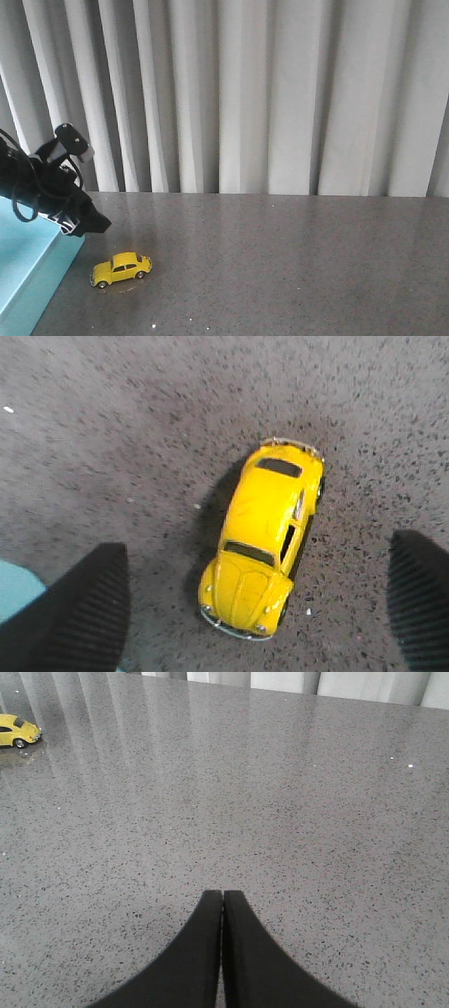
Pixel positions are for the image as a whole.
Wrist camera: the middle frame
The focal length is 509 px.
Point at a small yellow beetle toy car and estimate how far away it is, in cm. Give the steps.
Position in the image: (261, 539)
Endpoints: (223, 524), (299, 550)
Apparent size = √((299 - 223)² + (550 - 524)²) = 80 px
Physical size ≈ 4.5 cm
Distance from the camera = focal length × physical size / apparent size = 509 × 4.5 / 80 = 28.6 cm
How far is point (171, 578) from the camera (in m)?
0.324
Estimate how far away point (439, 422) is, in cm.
32.6
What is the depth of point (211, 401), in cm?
36.4
